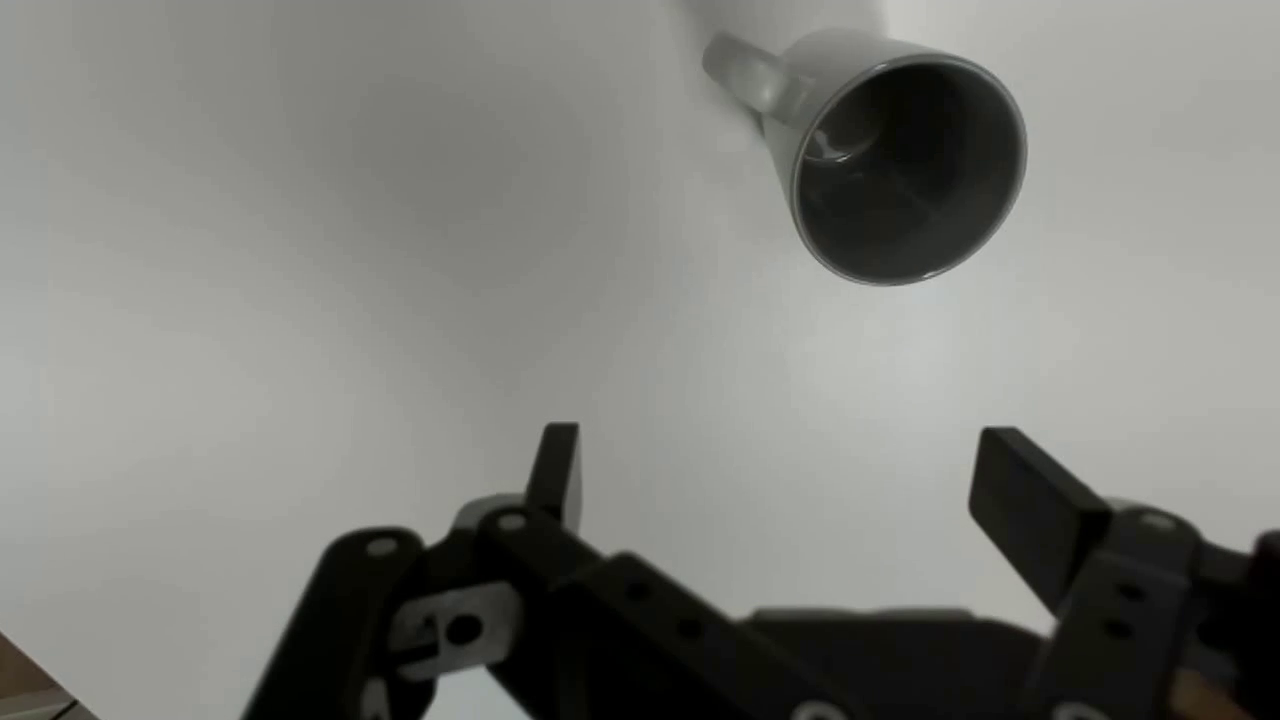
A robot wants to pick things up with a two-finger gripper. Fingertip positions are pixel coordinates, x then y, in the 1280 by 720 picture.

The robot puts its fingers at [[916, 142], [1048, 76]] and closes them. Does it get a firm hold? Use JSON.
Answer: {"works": true}

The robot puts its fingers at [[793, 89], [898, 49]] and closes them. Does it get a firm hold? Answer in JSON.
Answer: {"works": false, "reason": "finger_hits_object"}

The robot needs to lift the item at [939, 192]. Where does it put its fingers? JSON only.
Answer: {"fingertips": [[825, 18], [863, 116]]}

